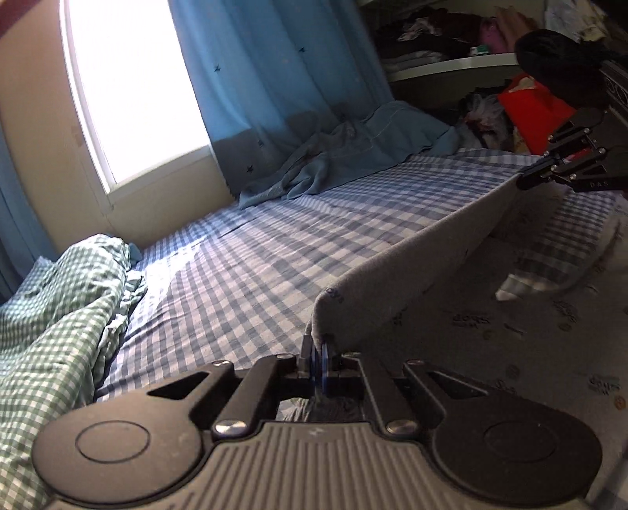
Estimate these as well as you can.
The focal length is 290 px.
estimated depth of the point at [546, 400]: 0.185 m
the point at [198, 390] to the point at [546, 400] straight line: 0.280 m
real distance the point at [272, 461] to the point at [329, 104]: 1.525 m
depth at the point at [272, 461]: 0.049 m
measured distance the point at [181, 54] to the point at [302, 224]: 0.941 m
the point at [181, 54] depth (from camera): 0.850 m
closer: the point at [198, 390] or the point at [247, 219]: the point at [198, 390]
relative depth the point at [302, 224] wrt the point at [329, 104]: -0.557 m
